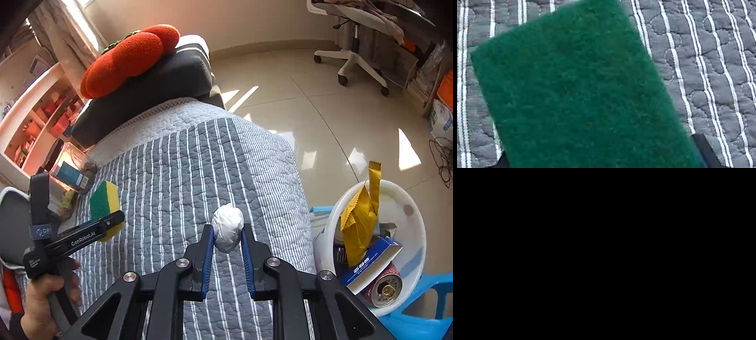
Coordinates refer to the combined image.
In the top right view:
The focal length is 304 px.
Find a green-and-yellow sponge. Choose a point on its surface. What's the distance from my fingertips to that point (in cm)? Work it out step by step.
Where the fingertips would meet: pixel (606, 143), depth ≈ 13.1 cm
Green-and-yellow sponge: pixel (584, 118), depth ≈ 9.6 cm
Forward = object depth − fingertip depth = 9.6 − 13.1 = -3.5 cm
Right of the fingertips ≈ -0.7 cm
Down from the fingertips ≈ -1.8 cm
Distance = √(forward² + right² + down²) = √((-3.5)² + (-0.7)² + (-1.8)²) = 4.0 cm
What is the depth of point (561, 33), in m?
0.102
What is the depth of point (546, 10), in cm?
21.2
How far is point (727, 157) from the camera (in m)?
0.195
